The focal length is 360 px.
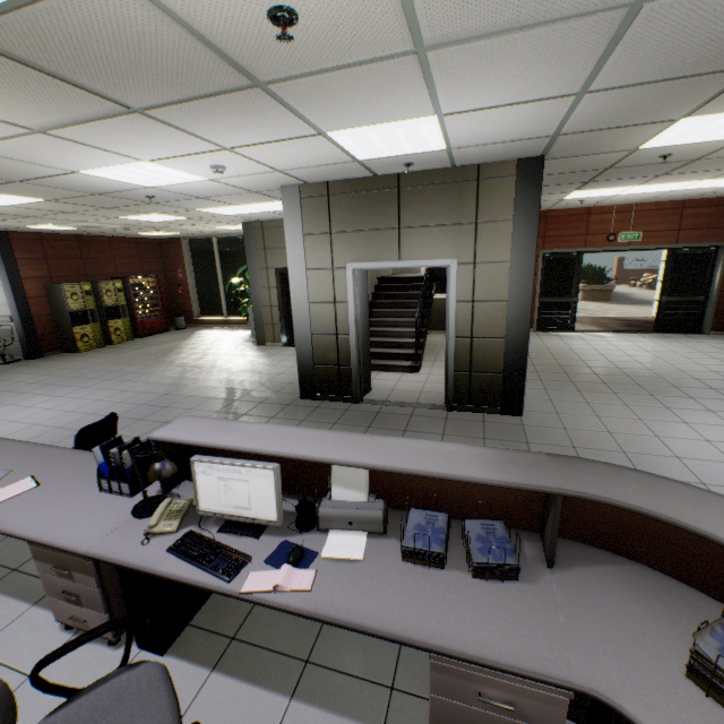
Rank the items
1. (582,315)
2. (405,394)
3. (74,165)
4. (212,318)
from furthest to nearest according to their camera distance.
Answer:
(582,315), (212,318), (405,394), (74,165)

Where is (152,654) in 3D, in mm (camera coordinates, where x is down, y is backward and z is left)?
(1743, -2158, 1251)

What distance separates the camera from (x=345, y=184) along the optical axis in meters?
4.98

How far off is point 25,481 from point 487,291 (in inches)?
196

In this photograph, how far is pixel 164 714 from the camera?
1.38m

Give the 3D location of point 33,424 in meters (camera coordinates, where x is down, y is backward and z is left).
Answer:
(0.96, -5.53, 5.02)

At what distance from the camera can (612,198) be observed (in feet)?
26.2

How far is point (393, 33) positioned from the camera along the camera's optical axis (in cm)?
180

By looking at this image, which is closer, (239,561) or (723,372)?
(239,561)

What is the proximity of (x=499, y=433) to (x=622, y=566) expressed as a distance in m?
2.98

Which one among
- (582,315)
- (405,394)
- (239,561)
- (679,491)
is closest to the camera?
(679,491)

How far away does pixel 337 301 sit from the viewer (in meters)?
5.47

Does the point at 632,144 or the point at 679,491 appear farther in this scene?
the point at 632,144

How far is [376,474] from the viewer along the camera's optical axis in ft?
6.97

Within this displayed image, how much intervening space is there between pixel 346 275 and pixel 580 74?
3.42 m

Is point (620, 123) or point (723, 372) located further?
point (723, 372)

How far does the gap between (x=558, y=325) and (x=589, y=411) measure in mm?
6146

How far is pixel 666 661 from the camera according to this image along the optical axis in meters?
1.30

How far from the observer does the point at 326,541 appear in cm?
191

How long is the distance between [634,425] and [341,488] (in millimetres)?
4490

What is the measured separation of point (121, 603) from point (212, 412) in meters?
3.69

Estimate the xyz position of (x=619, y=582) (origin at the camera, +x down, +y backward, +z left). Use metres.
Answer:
(0.98, -1.62, -1.15)

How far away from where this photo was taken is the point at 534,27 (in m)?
1.83
